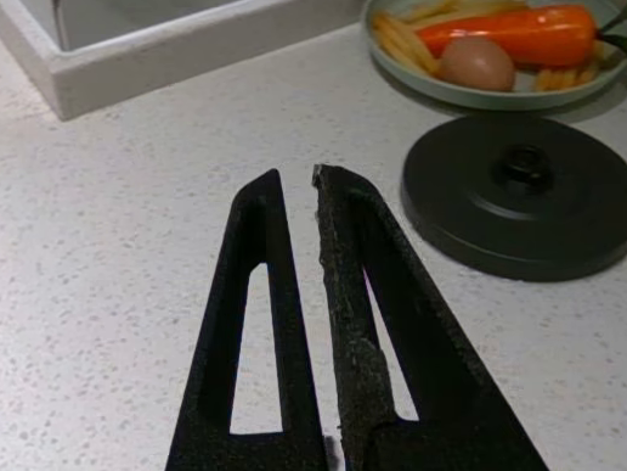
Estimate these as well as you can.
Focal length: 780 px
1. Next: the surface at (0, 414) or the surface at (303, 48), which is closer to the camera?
surface at (0, 414)
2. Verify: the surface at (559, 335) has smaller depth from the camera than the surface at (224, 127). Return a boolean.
true
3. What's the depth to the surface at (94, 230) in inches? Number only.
18.1
